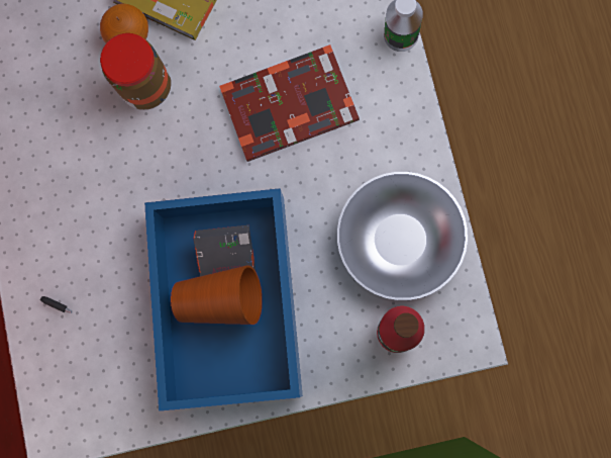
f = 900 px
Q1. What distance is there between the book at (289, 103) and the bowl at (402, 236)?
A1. 27 centimeters

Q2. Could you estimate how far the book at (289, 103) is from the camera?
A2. 138 centimeters

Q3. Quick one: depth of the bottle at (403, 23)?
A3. 131 centimeters

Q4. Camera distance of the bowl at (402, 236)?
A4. 135 centimeters

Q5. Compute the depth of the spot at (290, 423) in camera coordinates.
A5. 225 centimeters

